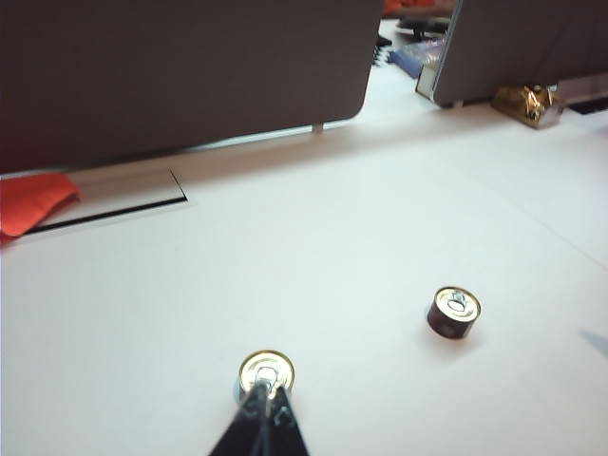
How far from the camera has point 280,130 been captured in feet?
2.917

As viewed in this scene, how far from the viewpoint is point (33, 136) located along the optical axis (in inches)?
24.74

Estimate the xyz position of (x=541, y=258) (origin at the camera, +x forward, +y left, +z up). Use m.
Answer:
(0.661, -0.350, -0.045)

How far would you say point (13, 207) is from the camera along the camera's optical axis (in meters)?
0.598

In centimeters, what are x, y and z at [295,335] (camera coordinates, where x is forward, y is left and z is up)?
(50.4, 1.9, -12.5)

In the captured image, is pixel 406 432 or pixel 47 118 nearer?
pixel 406 432

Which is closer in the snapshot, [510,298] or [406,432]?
[406,432]

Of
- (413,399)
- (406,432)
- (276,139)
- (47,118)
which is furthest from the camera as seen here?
(276,139)

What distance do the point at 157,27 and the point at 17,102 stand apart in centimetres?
21.6

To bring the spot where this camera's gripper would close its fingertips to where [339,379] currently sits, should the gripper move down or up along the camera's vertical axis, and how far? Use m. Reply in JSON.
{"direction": "down", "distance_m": 0.125}

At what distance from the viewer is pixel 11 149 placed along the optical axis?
0.626 meters

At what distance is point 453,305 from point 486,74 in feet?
2.401

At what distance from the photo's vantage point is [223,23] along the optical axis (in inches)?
25.67

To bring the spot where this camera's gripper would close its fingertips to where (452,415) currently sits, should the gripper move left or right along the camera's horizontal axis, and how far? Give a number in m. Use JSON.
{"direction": "right", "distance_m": 0.155}

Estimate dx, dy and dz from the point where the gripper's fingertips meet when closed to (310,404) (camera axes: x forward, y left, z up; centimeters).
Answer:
(34.7, -0.7, -14.1)

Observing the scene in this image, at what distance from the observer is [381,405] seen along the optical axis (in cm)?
45.0

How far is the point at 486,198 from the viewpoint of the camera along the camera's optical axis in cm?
77.8

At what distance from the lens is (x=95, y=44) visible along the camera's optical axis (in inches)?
23.13

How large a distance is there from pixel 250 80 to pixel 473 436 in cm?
61.0

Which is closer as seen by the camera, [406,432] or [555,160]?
[406,432]

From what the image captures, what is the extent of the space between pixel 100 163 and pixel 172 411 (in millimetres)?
477

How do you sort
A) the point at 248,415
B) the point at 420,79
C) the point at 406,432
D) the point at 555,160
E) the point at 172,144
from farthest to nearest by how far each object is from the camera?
the point at 420,79 → the point at 555,160 → the point at 172,144 → the point at 406,432 → the point at 248,415

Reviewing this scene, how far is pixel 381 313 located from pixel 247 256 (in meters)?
0.197

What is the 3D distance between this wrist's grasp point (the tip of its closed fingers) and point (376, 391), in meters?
0.398

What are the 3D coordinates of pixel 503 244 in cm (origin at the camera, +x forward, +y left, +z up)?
(67.9, -29.9, -2.4)

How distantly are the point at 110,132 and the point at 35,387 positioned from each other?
0.401 meters

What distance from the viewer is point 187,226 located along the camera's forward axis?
0.632 m
